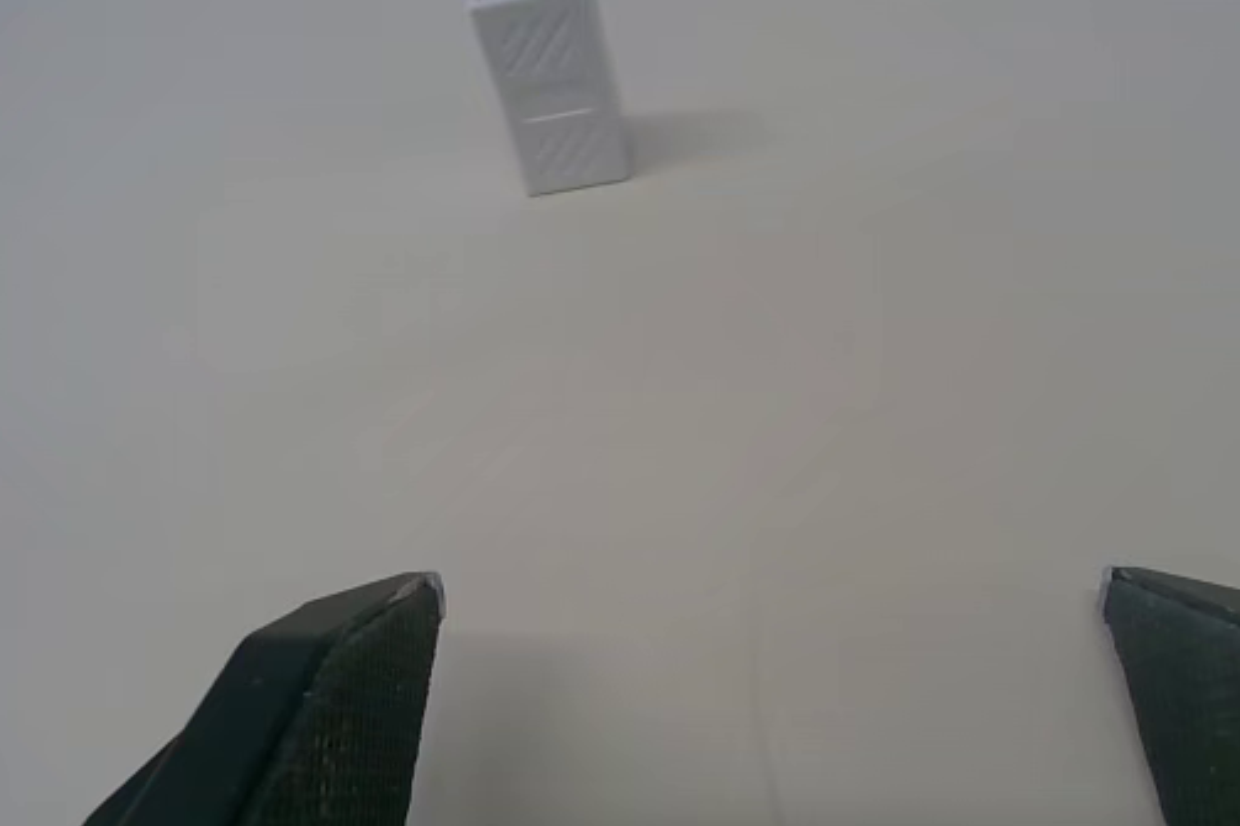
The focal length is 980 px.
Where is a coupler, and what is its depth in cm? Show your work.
Location: (546, 72)
Opposite edges: (495, 88), (608, 61)
Apparent size = √((608 − 495)² + (88 − 61)²) = 116 px
Actual size ≈ 1.9 cm
Depth = focal length × actual size / apparent size = 980 × 1.9 / 116 = 16.1 cm
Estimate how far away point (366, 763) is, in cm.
7.8
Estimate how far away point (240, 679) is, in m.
0.07
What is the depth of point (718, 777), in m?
0.10
